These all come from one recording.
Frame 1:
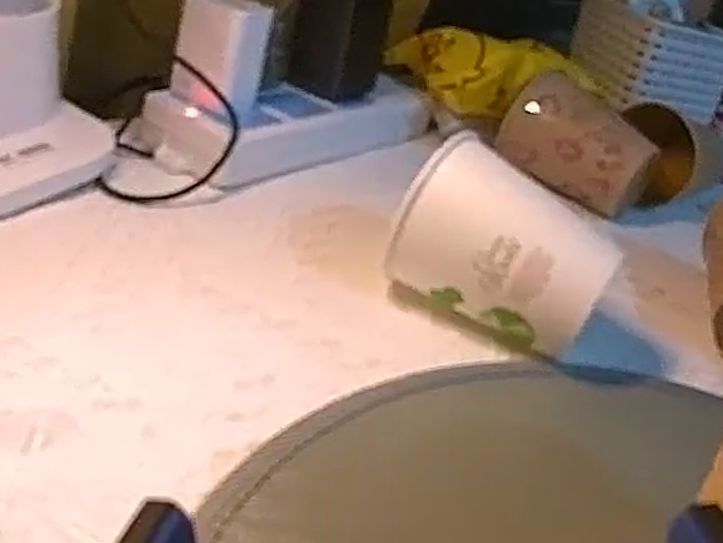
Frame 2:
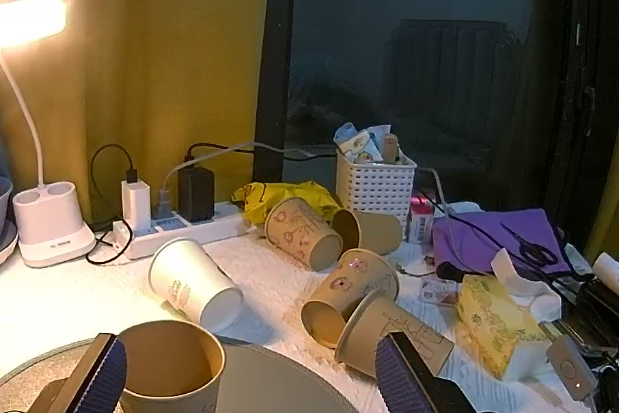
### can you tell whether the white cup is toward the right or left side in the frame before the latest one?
right

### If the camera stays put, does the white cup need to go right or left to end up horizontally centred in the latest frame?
right

